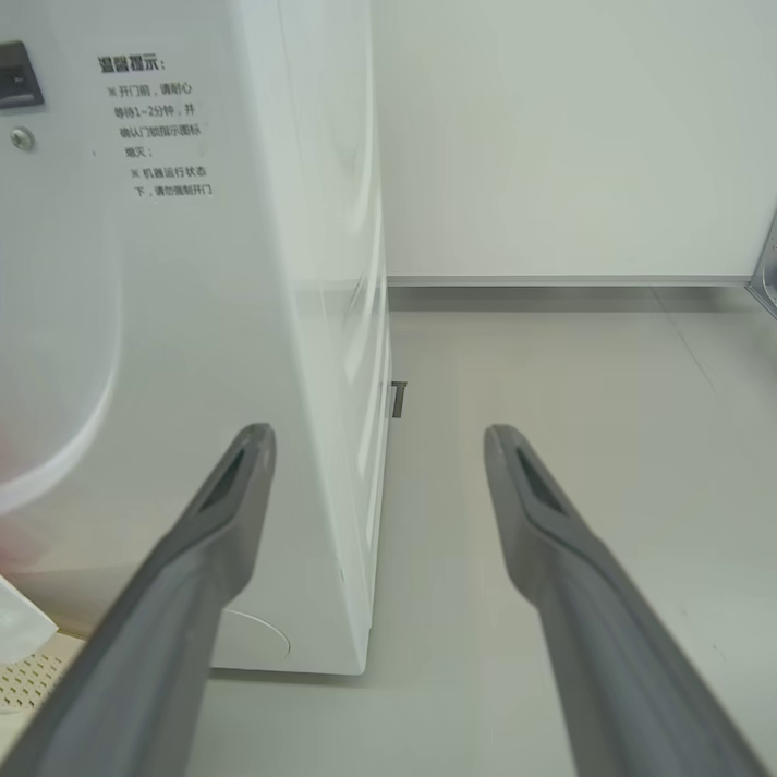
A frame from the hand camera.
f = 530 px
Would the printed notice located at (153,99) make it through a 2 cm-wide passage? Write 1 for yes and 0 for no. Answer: 0
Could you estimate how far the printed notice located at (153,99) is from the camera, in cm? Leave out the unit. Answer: 17.4
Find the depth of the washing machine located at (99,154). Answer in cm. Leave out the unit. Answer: 18.6
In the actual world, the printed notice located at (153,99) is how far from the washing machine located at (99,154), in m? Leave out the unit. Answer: 0.029
